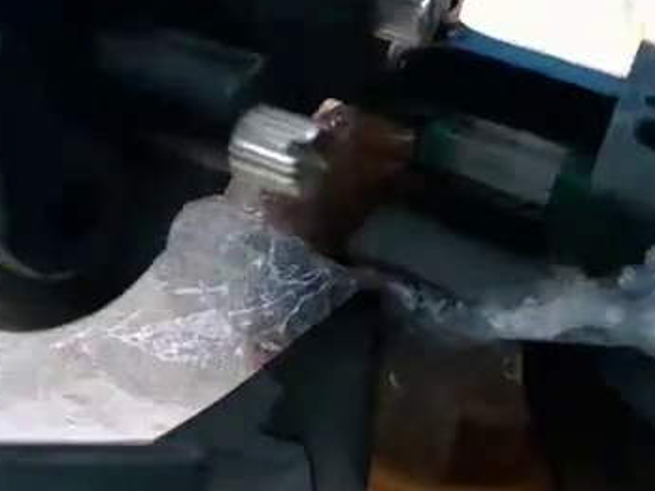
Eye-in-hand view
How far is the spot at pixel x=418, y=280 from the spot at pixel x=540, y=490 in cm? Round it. 4
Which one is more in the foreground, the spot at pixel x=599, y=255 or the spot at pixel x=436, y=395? spot at pixel x=599, y=255
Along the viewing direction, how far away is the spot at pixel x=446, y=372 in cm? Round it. 9
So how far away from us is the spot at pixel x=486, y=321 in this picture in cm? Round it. 8
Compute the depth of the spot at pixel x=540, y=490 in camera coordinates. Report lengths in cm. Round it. 9
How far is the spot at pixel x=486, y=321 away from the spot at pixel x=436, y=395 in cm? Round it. 2
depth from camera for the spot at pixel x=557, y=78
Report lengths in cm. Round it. 7
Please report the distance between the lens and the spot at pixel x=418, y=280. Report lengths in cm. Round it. 8
